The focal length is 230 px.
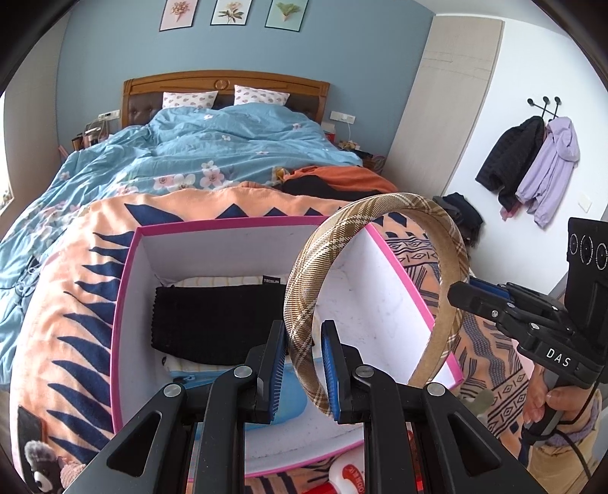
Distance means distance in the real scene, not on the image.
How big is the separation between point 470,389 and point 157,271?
1.619 ft

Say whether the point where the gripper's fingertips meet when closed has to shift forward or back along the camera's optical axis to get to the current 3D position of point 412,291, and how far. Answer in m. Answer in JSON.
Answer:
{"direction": "forward", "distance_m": 0.111}

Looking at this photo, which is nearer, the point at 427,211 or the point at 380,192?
the point at 427,211

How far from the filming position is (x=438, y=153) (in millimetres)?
1595

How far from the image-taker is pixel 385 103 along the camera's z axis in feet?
5.859

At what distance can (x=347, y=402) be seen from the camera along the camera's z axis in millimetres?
66

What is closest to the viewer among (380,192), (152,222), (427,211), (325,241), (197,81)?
(325,241)

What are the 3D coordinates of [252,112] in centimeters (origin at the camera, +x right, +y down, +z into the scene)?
(-35.7, -105.2, 130.5)

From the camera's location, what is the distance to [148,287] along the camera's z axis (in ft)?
0.771

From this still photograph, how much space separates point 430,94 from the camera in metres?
1.479

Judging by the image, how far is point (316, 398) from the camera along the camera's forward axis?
112mm

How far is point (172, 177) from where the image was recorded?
0.589m

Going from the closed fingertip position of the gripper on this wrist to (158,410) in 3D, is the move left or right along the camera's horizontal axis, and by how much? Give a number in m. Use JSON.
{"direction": "left", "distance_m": 0.047}

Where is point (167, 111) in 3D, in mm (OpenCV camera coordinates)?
(-986, -1118, 1176)

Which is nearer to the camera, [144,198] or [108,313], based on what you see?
[108,313]

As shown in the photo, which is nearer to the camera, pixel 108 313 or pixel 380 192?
pixel 108 313

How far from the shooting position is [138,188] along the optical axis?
0.533 meters

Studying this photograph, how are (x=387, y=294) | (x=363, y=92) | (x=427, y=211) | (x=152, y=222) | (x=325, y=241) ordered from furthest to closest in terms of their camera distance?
(x=363, y=92) > (x=152, y=222) > (x=387, y=294) > (x=427, y=211) > (x=325, y=241)

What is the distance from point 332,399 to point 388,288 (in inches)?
8.95

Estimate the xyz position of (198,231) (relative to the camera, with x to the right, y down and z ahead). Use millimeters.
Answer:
(-121, -41, 244)

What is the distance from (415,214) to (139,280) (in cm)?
26.2

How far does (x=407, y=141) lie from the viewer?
6.287ft

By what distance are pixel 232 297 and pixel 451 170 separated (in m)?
1.946

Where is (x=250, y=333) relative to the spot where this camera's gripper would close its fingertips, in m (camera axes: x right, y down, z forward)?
(-0.060, 0.037, 0.114)

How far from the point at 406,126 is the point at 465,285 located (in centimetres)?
243.9

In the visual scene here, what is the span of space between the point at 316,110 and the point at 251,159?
1.332 metres

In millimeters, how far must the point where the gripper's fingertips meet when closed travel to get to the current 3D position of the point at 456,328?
119
